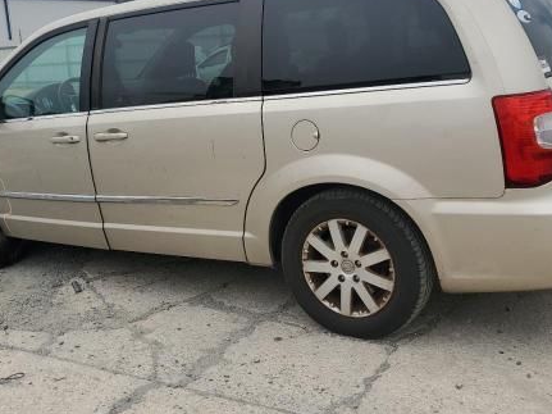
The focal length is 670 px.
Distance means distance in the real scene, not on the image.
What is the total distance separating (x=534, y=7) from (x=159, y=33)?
77.3 inches

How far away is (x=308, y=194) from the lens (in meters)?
3.29

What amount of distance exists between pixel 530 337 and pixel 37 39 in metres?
3.40

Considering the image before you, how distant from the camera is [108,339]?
3.58m

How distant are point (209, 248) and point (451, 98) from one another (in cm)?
159

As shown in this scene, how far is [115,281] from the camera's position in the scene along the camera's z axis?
439cm

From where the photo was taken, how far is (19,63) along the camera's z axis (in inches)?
172

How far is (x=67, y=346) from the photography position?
11.6 feet

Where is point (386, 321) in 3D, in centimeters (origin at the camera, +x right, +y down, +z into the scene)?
(52, 54, 319)

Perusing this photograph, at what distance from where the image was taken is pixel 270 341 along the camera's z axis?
3419 millimetres

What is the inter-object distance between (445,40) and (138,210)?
6.50ft

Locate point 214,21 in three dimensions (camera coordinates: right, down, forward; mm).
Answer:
(-326, -983, 3486)

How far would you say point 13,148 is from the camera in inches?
170

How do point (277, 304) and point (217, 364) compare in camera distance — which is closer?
point (217, 364)

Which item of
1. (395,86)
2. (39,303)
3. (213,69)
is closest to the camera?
(395,86)

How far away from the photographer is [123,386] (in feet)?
10.1

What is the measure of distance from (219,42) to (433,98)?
123 centimetres

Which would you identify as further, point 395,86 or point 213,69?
point 213,69

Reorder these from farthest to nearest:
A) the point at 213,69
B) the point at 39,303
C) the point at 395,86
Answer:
the point at 39,303
the point at 213,69
the point at 395,86

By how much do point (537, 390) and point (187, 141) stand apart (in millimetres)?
2023

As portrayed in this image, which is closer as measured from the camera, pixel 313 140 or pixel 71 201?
pixel 313 140

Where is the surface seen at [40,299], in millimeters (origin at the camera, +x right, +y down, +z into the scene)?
(-1470, 573, 4204)

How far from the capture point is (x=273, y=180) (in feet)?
10.8
